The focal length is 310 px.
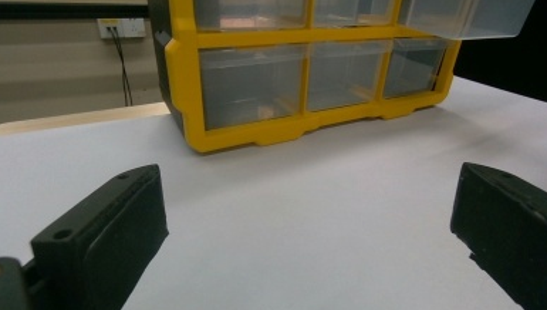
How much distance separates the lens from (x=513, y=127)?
0.420 m

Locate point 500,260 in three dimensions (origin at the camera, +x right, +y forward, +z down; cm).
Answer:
(5.6, 7.5, 2.6)

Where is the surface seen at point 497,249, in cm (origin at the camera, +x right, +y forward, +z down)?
(5.6, 7.5, 2.4)

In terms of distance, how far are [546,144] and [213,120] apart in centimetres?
40.7

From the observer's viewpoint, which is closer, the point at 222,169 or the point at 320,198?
the point at 320,198

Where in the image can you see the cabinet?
[274,121]

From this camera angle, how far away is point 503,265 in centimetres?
7.4

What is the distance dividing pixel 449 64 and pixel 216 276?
0.435 m

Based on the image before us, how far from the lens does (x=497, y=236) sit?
0.247 ft

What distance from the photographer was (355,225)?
0.242 m

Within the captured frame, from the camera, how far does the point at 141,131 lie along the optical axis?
0.372 metres

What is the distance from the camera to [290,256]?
0.213 metres

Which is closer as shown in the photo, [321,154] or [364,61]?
[321,154]

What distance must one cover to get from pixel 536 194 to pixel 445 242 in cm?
18.0

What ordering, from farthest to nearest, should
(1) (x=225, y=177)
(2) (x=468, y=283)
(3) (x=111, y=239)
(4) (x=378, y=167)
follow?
(4) (x=378, y=167), (1) (x=225, y=177), (2) (x=468, y=283), (3) (x=111, y=239)

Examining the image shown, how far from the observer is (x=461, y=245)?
0.743 ft

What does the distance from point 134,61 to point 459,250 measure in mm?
1570

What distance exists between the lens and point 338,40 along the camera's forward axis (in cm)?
33.7
